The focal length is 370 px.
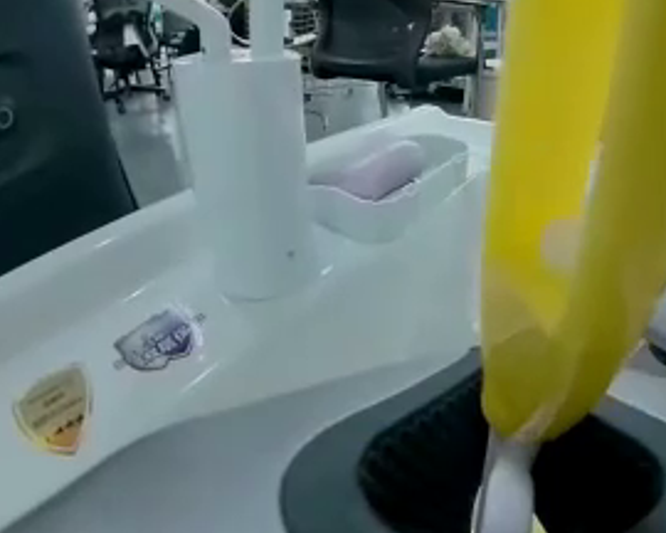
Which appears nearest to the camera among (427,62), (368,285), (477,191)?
(368,285)

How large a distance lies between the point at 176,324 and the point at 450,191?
0.624 ft

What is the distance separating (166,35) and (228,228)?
4.035 metres

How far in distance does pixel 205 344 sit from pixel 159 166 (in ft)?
7.095

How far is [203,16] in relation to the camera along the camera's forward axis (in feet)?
0.444

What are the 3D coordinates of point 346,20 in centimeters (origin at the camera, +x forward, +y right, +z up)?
(109.6, -1.0, 79.3)

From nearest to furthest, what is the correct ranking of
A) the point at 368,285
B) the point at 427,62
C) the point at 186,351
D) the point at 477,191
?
the point at 186,351
the point at 368,285
the point at 477,191
the point at 427,62

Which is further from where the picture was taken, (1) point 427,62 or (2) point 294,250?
(1) point 427,62

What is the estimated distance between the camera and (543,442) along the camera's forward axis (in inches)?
3.27

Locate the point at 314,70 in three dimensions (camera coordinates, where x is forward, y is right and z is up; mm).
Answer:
(1237, -102, 668)

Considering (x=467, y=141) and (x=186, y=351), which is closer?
(x=186, y=351)

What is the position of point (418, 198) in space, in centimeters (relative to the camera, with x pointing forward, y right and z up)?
(22.8, 5.1, 4.2)

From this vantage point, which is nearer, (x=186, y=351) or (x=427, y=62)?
(x=186, y=351)

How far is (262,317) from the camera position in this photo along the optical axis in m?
0.193

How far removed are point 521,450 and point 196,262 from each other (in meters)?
0.185

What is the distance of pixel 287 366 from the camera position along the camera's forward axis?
196mm

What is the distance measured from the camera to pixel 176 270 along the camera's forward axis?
8.49 inches

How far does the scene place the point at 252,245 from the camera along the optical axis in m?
0.182

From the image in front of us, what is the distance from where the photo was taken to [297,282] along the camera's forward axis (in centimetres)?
19.9

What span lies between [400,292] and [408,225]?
4.3 cm

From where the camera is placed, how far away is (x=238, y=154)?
158mm

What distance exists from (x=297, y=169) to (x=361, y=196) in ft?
0.207

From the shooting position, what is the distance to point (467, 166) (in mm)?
270
